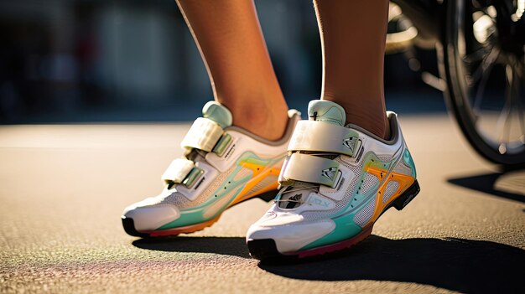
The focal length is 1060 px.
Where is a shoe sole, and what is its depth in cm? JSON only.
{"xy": [276, 255], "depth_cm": 125.2}
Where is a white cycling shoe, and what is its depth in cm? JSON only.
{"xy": [210, 177], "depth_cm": 146.2}
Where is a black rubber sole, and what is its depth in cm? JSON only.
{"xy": [278, 257], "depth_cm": 126.0}
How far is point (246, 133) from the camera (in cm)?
149.7
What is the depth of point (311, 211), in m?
1.291
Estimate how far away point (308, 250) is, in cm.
126.3
